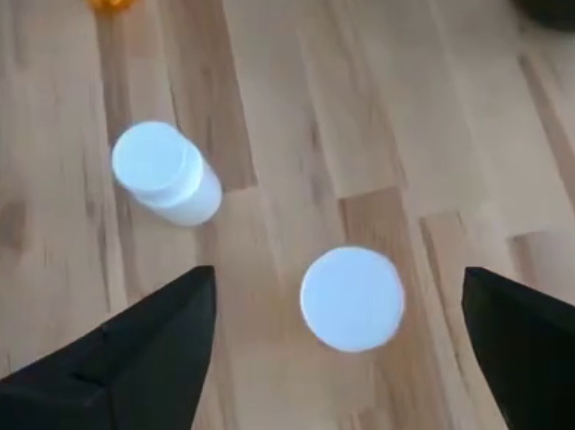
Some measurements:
Which horizontal and vertical shift centers the end effector on the white cap at <353, 289>? In millimeters, please.

right: 12 mm, down: 49 mm

Sideways distance, fingertips to the white bottle at <162, 168>? In millimeters, please.

left: 74 mm

If the gripper moves 60 mm in the direction it points, is it still short of the white bottle at <162, 168>, or not? Write 1 for yes and 0 for no.

1

